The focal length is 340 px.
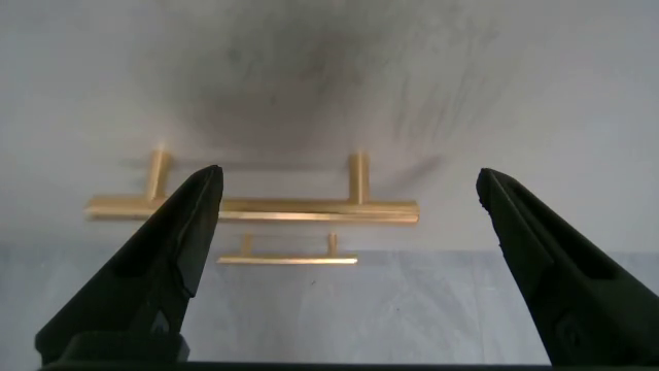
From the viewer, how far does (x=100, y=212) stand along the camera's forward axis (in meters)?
0.16

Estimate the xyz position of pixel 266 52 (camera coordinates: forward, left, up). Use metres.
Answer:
(0.109, 0.020, 0.043)

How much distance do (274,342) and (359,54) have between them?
0.50 m

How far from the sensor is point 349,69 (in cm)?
11.7

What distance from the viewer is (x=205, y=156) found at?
177mm

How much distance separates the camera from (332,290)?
533mm

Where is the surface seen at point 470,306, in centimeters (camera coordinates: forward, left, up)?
(53.0, -22.4, -19.3)

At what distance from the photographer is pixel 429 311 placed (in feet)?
1.72

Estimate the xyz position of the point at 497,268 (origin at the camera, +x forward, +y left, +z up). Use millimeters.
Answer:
(551, -279, -138)

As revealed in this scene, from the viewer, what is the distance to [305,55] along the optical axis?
110mm

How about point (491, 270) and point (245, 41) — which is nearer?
point (245, 41)

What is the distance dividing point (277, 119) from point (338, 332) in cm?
45.0

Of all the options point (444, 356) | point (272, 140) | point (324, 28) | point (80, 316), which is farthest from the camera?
point (444, 356)

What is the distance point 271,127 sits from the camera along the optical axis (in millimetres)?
150

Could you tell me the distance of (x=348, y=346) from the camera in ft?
1.66

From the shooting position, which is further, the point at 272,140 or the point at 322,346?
the point at 322,346

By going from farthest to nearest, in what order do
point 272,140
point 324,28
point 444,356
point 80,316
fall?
point 444,356 > point 272,140 > point 324,28 > point 80,316

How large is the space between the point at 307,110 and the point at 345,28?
0.143 feet

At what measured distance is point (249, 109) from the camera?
0.454ft

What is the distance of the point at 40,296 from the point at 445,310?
635mm

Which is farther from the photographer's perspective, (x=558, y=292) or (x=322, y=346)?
(x=322, y=346)

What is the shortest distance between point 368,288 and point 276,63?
47.6 centimetres
